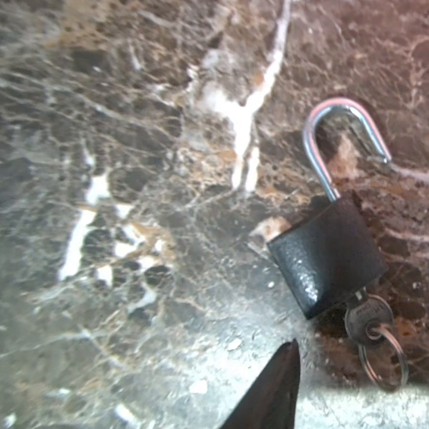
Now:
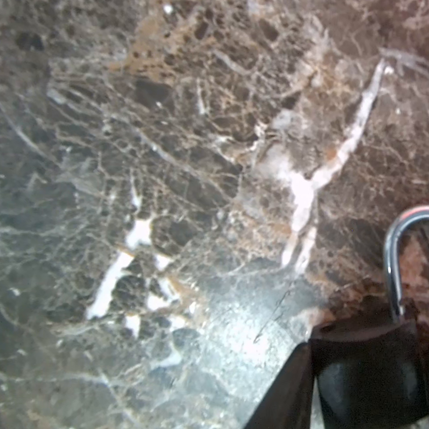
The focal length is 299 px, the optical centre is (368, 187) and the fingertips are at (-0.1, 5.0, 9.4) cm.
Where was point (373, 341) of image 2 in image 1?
[316, 220]
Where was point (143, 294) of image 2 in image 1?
[110, 244]
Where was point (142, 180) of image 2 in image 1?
[92, 140]
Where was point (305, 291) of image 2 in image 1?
[258, 206]
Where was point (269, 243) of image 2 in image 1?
[218, 170]
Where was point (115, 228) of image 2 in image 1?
[74, 189]
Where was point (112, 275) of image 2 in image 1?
[78, 234]
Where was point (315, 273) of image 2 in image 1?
[264, 187]
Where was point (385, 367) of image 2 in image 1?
[336, 238]
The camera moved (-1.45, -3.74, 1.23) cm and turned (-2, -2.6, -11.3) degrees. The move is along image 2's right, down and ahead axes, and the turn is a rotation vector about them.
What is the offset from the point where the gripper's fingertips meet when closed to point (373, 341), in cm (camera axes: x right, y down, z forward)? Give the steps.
Match in image 1: (316, 220)
Lens distortion: small
Corrected for the turn = (316, 220) rotated by (2, 2.6, 11.3) degrees = (326, 200)
Shift in y = 200 - 341 = -141 px
Pixels from centre = 200 - 187 = 13 px
Depth = (focal length * move down - pixels from centre * move ahead) / shift = (299 * (-3.74) - 13 * 1.23) / (-141) = (-1118.26 - 15.99) / (-141) = -1134.25 / (-141) = 8.0 cm
Right of the camera ~ 0.1 cm
Down from the camera ~ 3.9 cm
Offset = (right, down, depth) - fingertips = (0.1, 3.9, 8.0) - (-0.1, 5.0, 9.4) = (0.2, -1.1, -1.4) cm
Is that point where the fingertips would close? maybe
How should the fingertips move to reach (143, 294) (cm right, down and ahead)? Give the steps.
Match in image 1: (110, 244)
Lens distortion: small
Corrected for the turn = (110, 244) rotated by (2, 2.6, 11.3) degrees = (129, 183)
Shift in y = 183 - 294 = -111 px
Pixels from centre = 183 - 187 = -4 px
Depth = (focal length * move down - pixels from centre * move ahead) / shift = (299 * (-3.74) - (-4) * 1.23) / (-111) = (-1118.26 - (-4.92)) / (-111) = -1113.34 / (-111) = 10.0 cm
Right of the camera ~ -7.5 cm
Down from the camera ~ 3.4 cm
Offset = (right, down, depth) - fingertips = (-7.5, 3.4, 10.0) - (-0.1, 5.0, 9.4) = (-7.4, -1.6, 0.6) cm
Is that point where the fingertips would close? no
